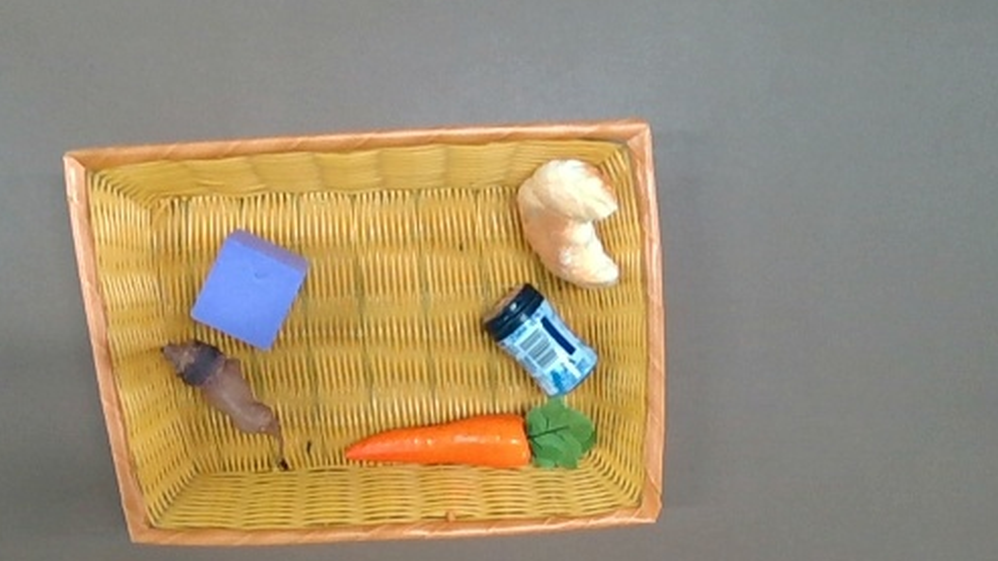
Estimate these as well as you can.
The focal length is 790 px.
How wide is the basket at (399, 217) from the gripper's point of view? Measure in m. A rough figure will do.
0.39 m

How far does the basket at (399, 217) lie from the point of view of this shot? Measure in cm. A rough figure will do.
58 cm

